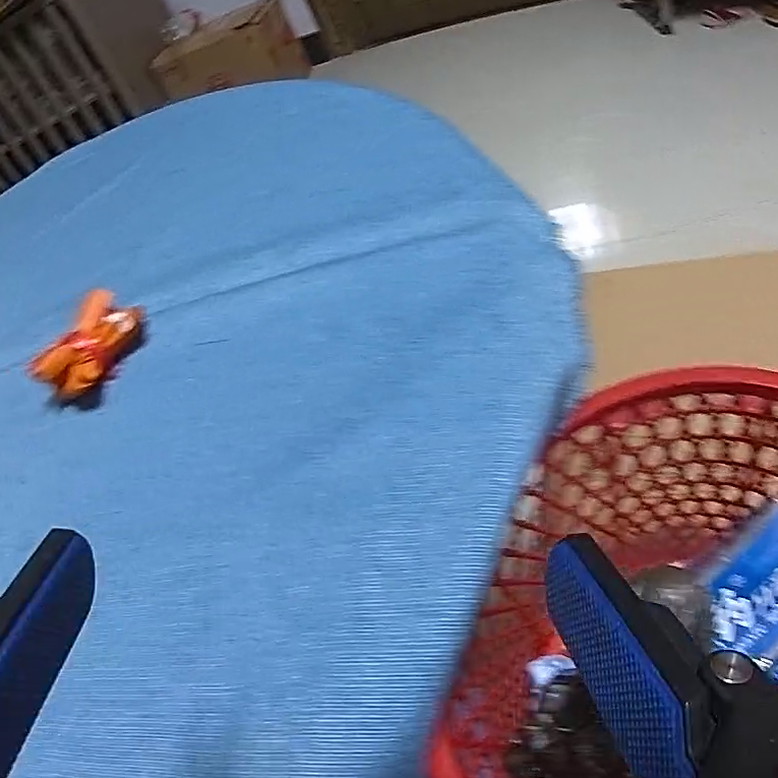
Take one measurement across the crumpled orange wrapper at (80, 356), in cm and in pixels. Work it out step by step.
True span ≈ 6.3 cm
Edge pixels: (51, 391), (123, 307)
Span in pixels = √((123 - 51)² + (391 - 307)²) = 111 px
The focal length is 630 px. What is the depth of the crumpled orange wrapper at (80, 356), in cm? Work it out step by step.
Depth = focal length × true span / span in pixels = 630 × 6.3 / 111 = 35.8 cm
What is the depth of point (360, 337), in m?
0.28
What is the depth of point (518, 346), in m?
0.25
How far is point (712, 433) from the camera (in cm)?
25.8
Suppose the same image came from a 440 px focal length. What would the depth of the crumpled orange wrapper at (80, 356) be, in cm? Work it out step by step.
Depth = focal length × true span / span in pixels = 440 × 6.3 / 111 = 25.0 cm
